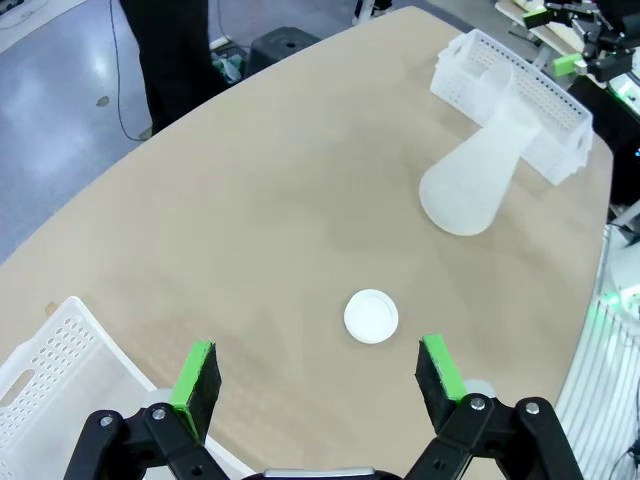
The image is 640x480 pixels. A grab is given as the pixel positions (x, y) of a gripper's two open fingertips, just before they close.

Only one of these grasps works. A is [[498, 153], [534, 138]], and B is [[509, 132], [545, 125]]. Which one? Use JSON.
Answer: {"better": "A", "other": "finger_hits_object"}

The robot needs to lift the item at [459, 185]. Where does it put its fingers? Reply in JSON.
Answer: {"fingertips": [[474, 127], [538, 143]]}

